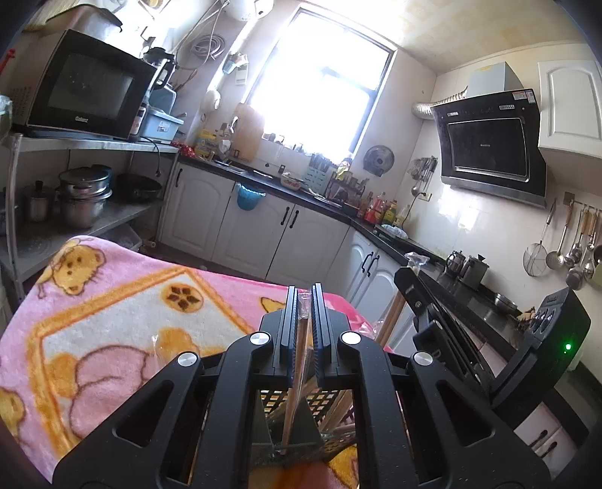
Depth to the surface at (x=372, y=302), please. No need to be exact. Reply in plain English.
From the lens, the surface at (x=372, y=302) is about 4 feet away.
How far does the camera sit from the pink blanket near (x=112, y=301)? No need to be exact. Reply in plain English.
The photo places the pink blanket near (x=112, y=301) at a depth of 1 foot.
i need the depth for the surface at (x=260, y=79)
No need to be exact. Reply in plain English.
The photo places the surface at (x=260, y=79) at a depth of 6 feet.
Depth to the surface at (x=386, y=153), please. No need to be exact. Reply in plain English.
In this image, the depth of the surface at (x=386, y=153) is roughly 6 feet.
The surface at (x=136, y=257) nearer to the lens than the surface at (x=281, y=79)?
yes
What's the camera's distance to the surface at (x=309, y=122)? No need to be exact. Reply in plain English.
The camera sees the surface at (x=309, y=122) at a depth of 6 feet.
Let me know whether the surface at (x=349, y=75) is farther from the camera than 3 feet.
yes
